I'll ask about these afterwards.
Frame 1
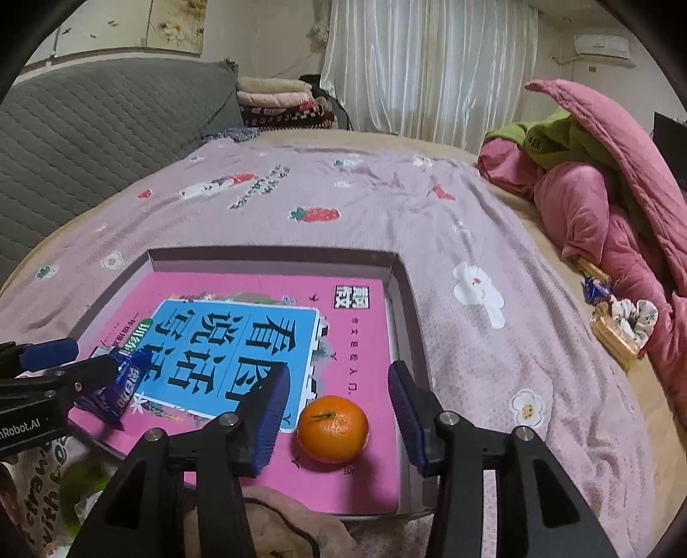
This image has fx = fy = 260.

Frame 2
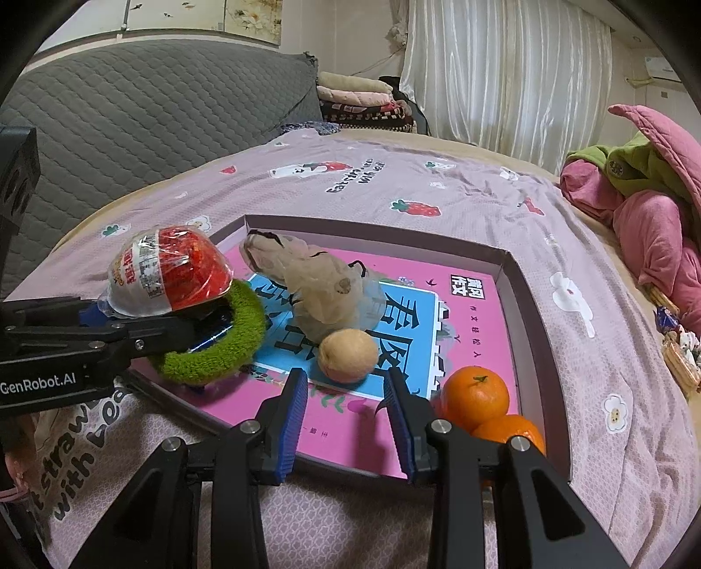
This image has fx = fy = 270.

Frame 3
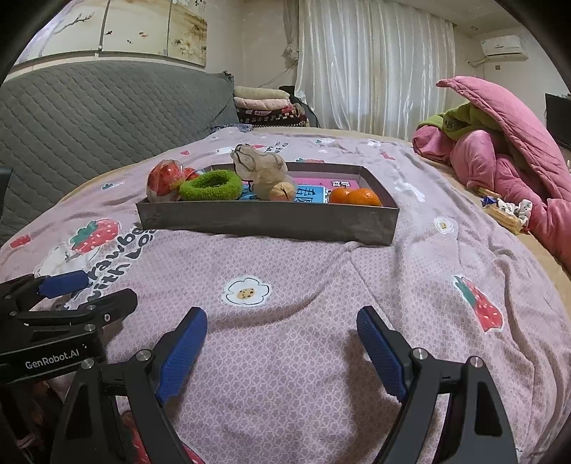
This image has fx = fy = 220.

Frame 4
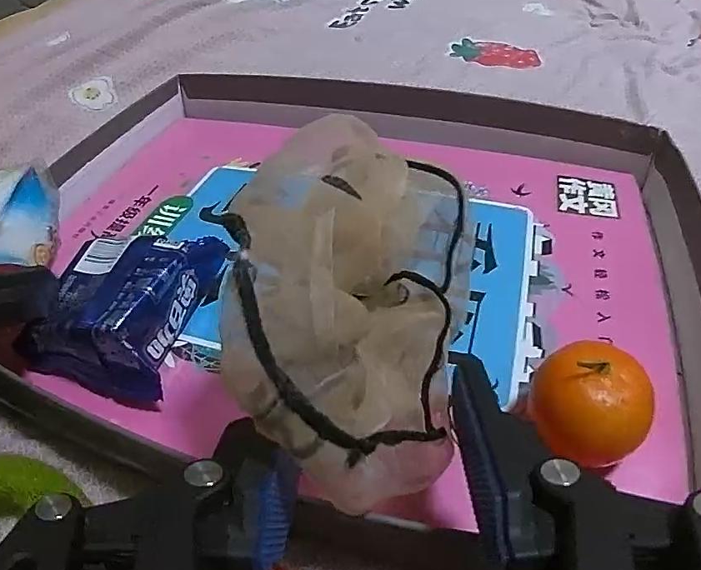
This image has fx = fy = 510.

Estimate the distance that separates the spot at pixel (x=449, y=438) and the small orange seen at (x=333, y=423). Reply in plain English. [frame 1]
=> I get 0.066 m.
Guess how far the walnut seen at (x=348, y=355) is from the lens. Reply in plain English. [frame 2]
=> That's 0.137 m.
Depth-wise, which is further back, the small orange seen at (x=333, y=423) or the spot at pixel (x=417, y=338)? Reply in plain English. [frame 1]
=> The farther one is the spot at pixel (x=417, y=338).
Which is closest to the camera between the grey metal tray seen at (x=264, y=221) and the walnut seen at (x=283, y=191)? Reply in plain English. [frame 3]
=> That would be the grey metal tray.
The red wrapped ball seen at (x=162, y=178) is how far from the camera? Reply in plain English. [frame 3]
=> Somewhere near 0.218 m.
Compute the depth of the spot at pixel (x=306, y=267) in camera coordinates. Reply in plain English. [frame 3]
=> Somewhere near 0.177 m.
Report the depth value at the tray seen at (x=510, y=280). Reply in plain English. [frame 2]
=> It's about 0.217 m away.
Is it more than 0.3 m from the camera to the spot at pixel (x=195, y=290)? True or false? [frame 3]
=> false
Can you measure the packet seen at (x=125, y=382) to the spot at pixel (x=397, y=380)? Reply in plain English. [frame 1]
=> About 0.182 m.
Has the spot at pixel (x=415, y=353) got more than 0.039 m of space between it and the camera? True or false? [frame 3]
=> true
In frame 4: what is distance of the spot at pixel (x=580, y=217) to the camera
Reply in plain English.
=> Roughly 0.220 m.
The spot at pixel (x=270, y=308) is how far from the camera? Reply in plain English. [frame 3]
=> 0.143 m.
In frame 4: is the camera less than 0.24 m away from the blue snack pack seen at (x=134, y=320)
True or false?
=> true
